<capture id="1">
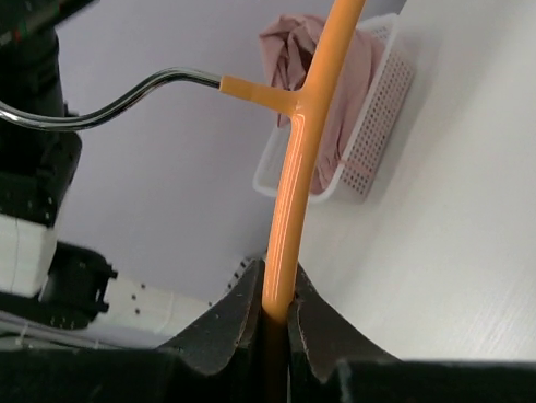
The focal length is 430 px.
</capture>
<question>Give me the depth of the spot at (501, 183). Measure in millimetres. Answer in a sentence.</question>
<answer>The camera's distance to the spot at (501, 183) comes out to 538 mm.</answer>
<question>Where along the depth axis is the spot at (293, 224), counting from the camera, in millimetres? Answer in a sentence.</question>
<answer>The spot at (293, 224) lies at roughly 102 mm from the camera.</answer>
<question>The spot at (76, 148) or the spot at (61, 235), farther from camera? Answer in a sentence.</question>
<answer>Of the pair the spot at (76, 148) and the spot at (61, 235), the one farther out is the spot at (61, 235).</answer>
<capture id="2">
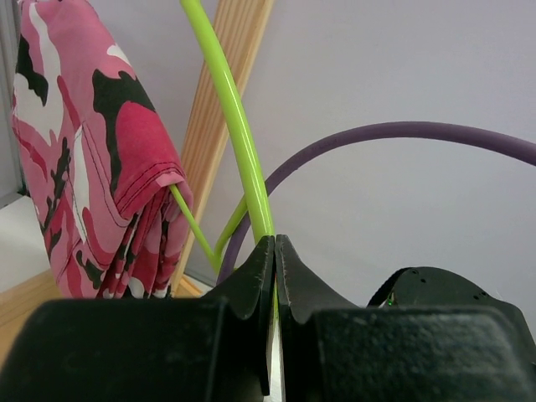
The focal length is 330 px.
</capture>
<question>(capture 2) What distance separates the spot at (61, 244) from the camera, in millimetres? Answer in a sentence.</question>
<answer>The spot at (61, 244) has a depth from the camera of 306 mm.</answer>
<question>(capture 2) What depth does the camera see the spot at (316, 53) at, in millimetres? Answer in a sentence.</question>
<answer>In camera coordinates, the spot at (316, 53) has a depth of 389 mm.</answer>
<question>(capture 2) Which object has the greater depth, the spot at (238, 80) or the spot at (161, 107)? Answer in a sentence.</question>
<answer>Seen from the camera, of the spot at (238, 80) and the spot at (161, 107) the further one is the spot at (161, 107).</answer>
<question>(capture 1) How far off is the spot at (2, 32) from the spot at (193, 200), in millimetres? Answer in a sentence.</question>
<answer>In the real scene, the spot at (193, 200) and the spot at (2, 32) are separated by 702 mm, point to point.</answer>
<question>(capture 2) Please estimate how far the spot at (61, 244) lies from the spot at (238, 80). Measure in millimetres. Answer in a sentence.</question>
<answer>The distance of the spot at (61, 244) from the spot at (238, 80) is about 230 mm.</answer>
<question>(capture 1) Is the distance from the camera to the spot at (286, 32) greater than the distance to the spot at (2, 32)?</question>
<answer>Yep.</answer>
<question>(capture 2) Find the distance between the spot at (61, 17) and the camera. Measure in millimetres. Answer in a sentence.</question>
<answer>The camera sees the spot at (61, 17) at a depth of 271 mm.</answer>
